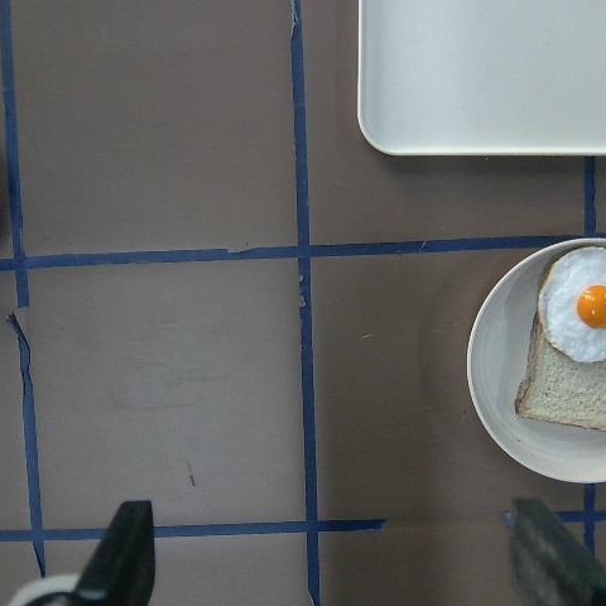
> When adding a border on one side to centre the egg at (x=596, y=296), which side gets the border, left or right? Answer in JSON.
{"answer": "right"}
> Is the egg at (x=596, y=296) lost if only the left half of the frame is kept? Answer in JSON.
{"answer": "yes"}
